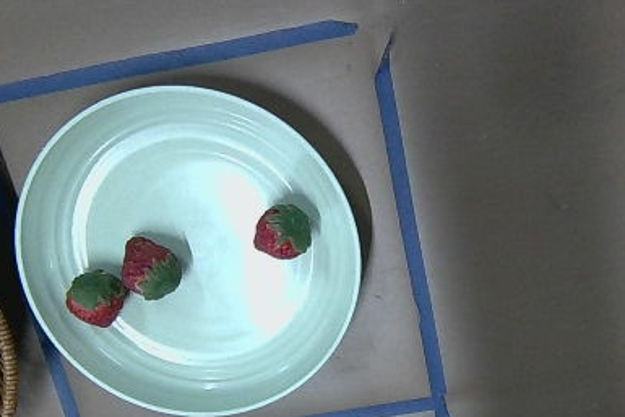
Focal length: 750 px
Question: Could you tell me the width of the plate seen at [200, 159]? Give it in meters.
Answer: About 0.196 meters.

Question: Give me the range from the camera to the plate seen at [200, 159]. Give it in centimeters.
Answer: About 43.0 centimeters.

